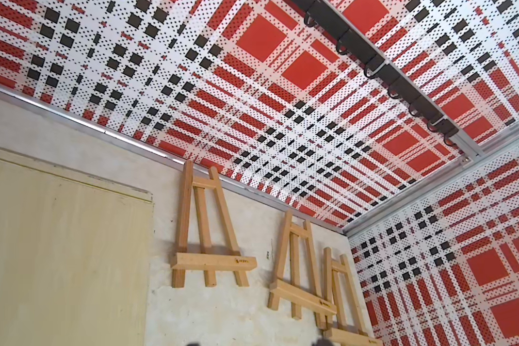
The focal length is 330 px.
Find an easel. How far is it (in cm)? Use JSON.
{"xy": [207, 260], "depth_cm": 63.5}
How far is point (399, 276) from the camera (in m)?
0.98
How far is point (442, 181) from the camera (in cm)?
95.5
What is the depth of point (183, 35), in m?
0.58
